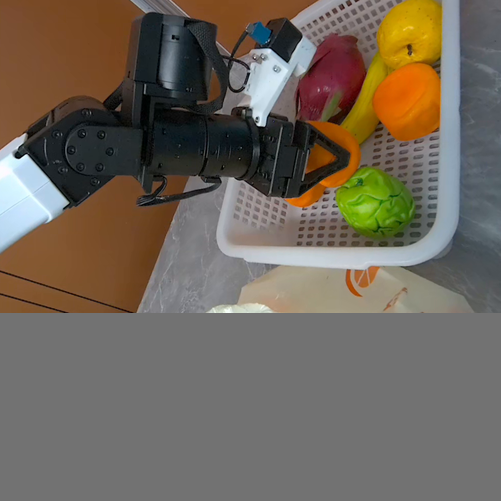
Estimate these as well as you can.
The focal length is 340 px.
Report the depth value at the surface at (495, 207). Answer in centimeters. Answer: 34.6
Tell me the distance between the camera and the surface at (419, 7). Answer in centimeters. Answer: 41.7
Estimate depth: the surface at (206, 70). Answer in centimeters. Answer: 27.6
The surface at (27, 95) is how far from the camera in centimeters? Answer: 60.7
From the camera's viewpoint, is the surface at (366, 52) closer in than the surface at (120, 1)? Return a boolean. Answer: True
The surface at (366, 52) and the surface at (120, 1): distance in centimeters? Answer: 53.3
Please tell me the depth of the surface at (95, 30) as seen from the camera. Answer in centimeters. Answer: 70.0
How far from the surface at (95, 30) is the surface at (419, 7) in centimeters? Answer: 59.6
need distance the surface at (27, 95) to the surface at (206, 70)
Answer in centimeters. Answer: 51.5
